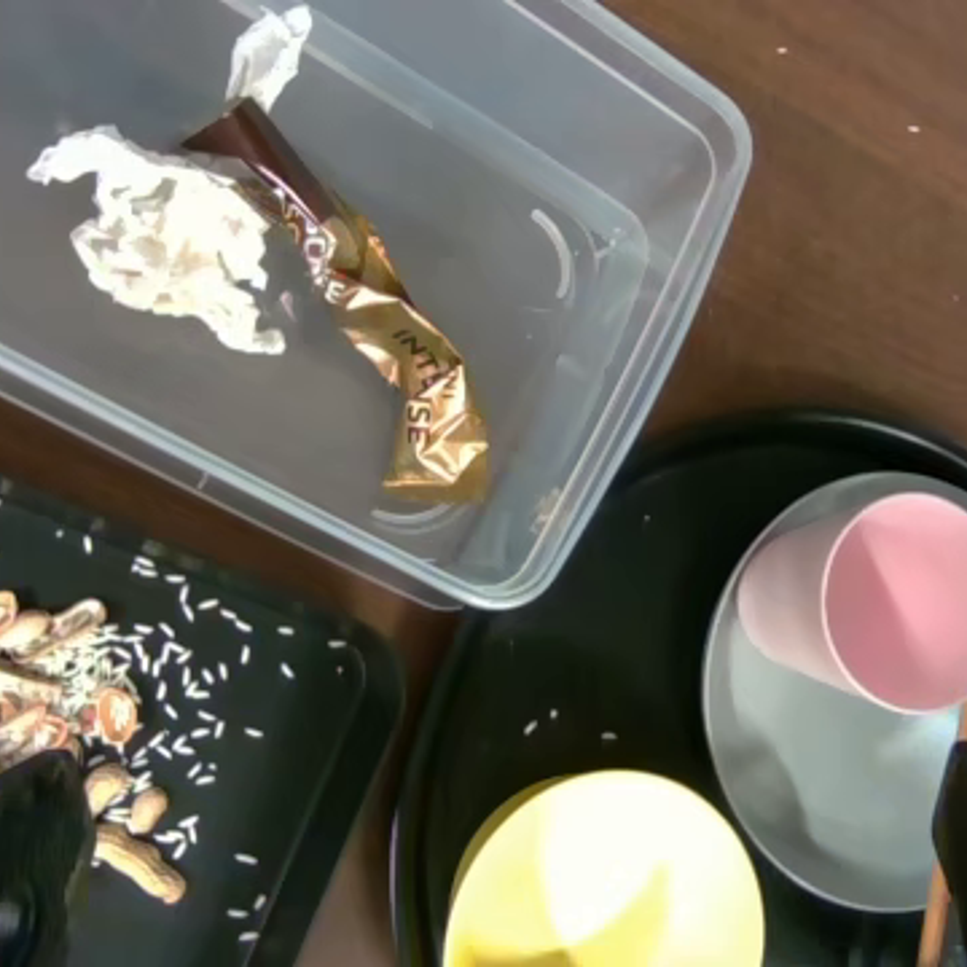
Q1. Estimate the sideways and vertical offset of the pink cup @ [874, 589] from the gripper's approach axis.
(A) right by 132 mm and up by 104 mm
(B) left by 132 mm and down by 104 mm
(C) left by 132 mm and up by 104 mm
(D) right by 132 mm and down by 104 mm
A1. (D) right by 132 mm and down by 104 mm

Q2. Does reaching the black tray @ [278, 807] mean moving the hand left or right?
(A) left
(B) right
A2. (A) left

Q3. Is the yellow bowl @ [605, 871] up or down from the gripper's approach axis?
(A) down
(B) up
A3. (A) down

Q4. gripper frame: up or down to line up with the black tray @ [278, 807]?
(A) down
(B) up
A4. (A) down

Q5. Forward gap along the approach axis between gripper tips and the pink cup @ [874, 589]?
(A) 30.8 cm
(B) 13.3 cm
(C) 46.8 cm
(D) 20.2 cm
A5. (D) 20.2 cm

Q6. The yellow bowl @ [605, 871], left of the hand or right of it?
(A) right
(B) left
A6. (A) right

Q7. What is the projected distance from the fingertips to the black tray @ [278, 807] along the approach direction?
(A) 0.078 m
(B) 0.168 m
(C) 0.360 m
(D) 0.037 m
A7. (B) 0.168 m

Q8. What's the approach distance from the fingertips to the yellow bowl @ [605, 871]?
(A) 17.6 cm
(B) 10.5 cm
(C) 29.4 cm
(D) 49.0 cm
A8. (A) 17.6 cm

